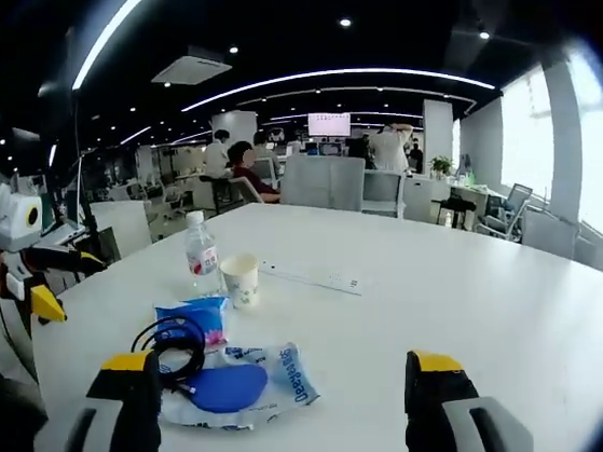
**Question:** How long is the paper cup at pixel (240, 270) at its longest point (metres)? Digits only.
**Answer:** 0.106

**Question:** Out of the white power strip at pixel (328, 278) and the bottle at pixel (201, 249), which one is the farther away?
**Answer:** white power strip

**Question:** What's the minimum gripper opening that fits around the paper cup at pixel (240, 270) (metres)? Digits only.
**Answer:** 0.057

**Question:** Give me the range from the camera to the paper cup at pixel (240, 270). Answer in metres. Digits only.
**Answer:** 0.430

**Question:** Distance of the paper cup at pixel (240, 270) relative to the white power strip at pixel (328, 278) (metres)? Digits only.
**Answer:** 0.210

